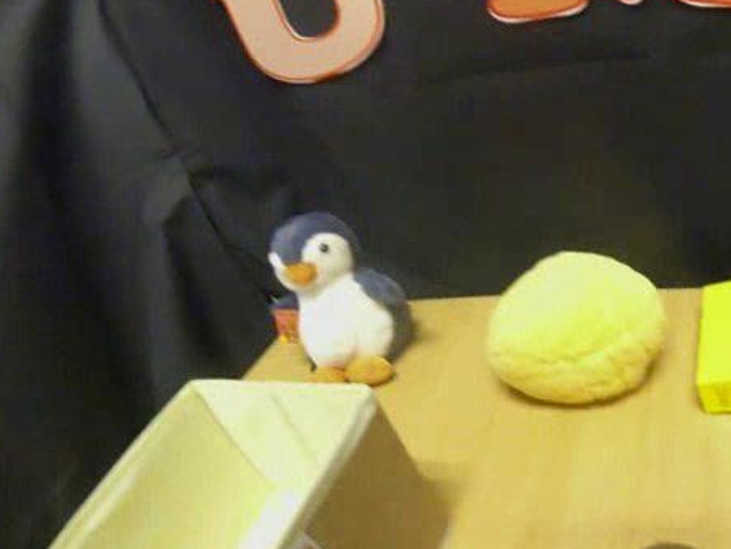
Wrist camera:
(1) What distance separates the spot at pixel 249,320 from the camera in cm?
Solution: 116.5
(2) distance camera the spot at pixel 240,103
I need it in cm.
Solution: 92.5
(3) How far apart, point to point, are the spot at pixel 560,116 and the spot at pixel 240,103 in cm?
Solution: 57.1
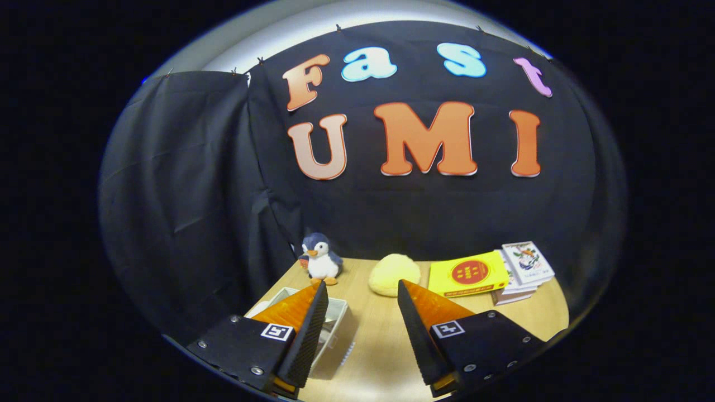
(4) What distance separates the spot at pixel 441,285 from the camera in cm?
Solution: 52.2
(5) distance camera the spot at pixel 376,128
I need it in cm.
Solution: 63.8
(6) How far apart, point to point, are the spot at pixel 422,173 and the spot at pixel 376,128 in cm?
Solution: 26.5
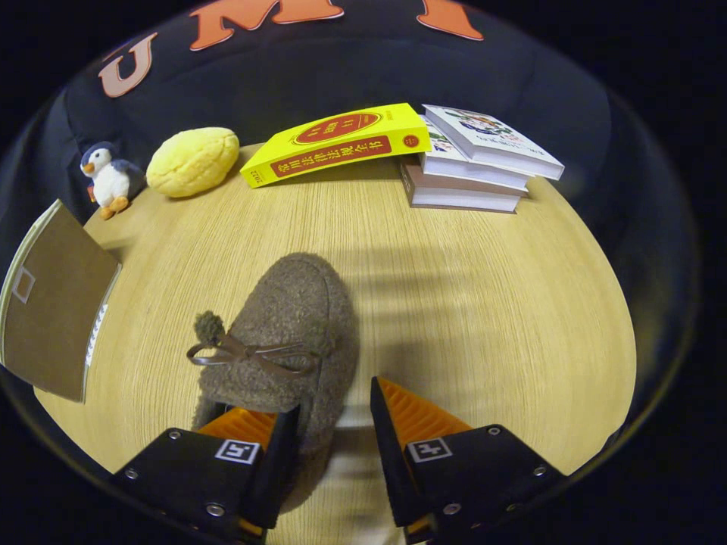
(7) What distance separates the spot at pixel 163,353 from the camera in cm?
Solution: 18.4
(8) distance camera the spot at pixel 508,154
I need it in cm.
Solution: 23.9
(9) How far apart, point to point, are the spot at pixel 389,276 and the spot at pixel 391,209 in cm?
Solution: 10.4
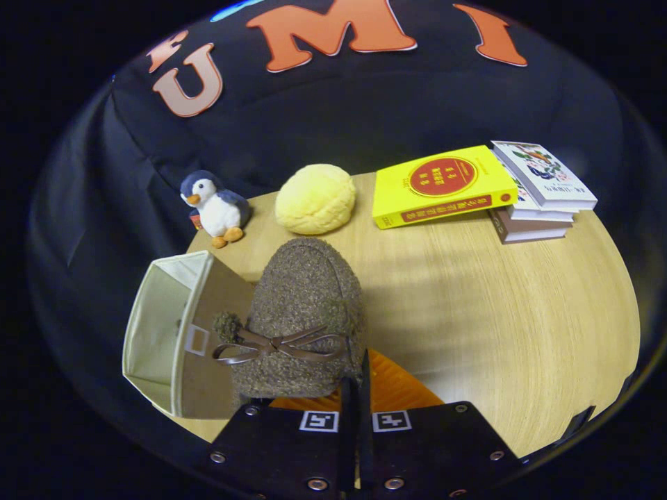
(10) What distance separates the spot at pixel 225,116 from the camera in cm?
Solution: 53.1
(11) distance camera the spot at pixel 474,325
I need it in cm.
Solution: 26.1
(12) How far apart, point to point, are the spot at pixel 515,201 and the spot at pixel 225,116 in cm?
Solution: 79.3
